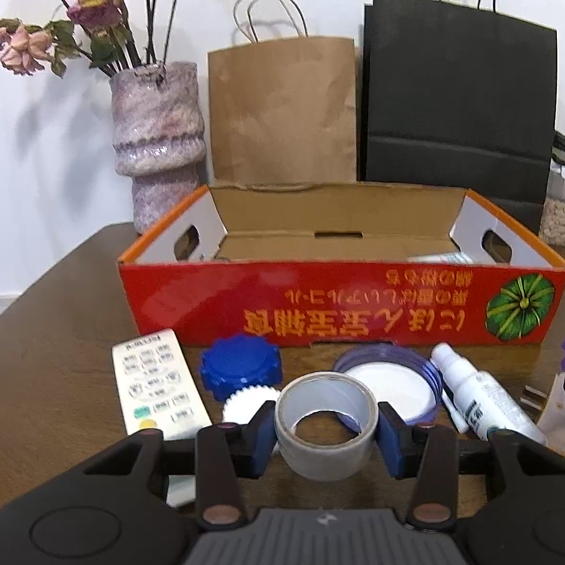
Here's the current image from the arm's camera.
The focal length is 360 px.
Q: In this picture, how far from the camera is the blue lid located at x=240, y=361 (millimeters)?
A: About 220 millimeters
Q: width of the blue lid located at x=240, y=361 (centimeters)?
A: About 5.3 centimeters
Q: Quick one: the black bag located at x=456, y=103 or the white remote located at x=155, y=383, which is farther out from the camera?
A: The black bag
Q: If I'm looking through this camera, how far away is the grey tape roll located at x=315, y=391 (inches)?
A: About 6.3 inches
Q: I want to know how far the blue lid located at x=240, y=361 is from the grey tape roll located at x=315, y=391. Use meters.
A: About 0.079 meters
